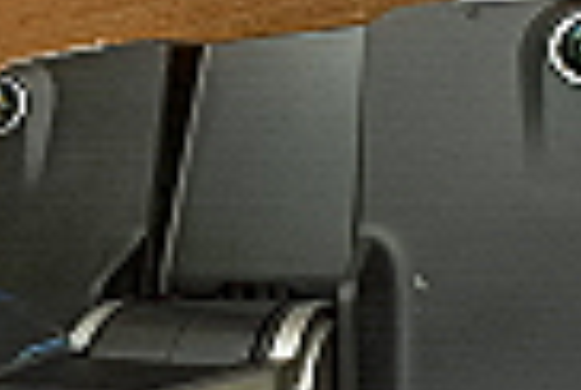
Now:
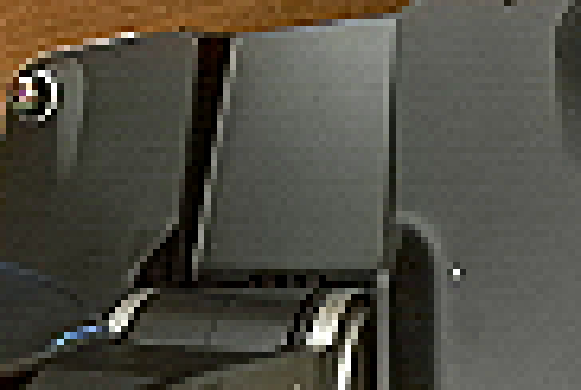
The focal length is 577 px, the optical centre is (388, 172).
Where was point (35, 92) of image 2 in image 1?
[2, 101]
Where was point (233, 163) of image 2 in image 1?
[202, 174]
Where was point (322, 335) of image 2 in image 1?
[284, 350]
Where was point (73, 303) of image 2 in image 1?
[36, 317]
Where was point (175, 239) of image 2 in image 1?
[143, 252]
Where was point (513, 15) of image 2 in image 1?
[478, 29]
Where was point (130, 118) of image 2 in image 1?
[99, 129]
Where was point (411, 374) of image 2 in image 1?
[374, 386]
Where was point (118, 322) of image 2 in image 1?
[80, 336]
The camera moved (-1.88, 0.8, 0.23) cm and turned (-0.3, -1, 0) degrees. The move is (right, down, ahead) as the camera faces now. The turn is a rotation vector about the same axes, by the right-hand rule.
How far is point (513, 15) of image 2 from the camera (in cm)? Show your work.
In image 1: (478, 29)
Lens distortion: small
Without the rotation = (478, 29) rotated by (0.3, 1, 0) degrees = (488, 25)
Disparity in x = 488 - 513 = -25 px
Pixels from centre = 488 - 388 = 100 px
Depth = (focal length * move right - pixels from centre * move ahead) / disparity = (577 * (-1.88) - 100 * 0.23) / (-25) = (-1084.76 - 23) / (-25) = -1107.76 / (-25) = 44.3 cm
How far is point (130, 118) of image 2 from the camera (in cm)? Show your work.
In image 1: (99, 129)
Lens distortion: small
Without the rotation = (99, 129) rotated by (0.3, 1, 0) degrees = (111, 126)
Disparity in x = 111 - 130 = -19 px
Pixels from centre = 111 - 388 = -277 px
Depth = (focal length * move right - pixels from centre * move ahead) / disparity = (577 * (-1.88) - (-277) * 0.23) / (-19) = (-1084.76 - (-63.71)) / (-19) = -1021.05 / (-19) = 53.7 cm
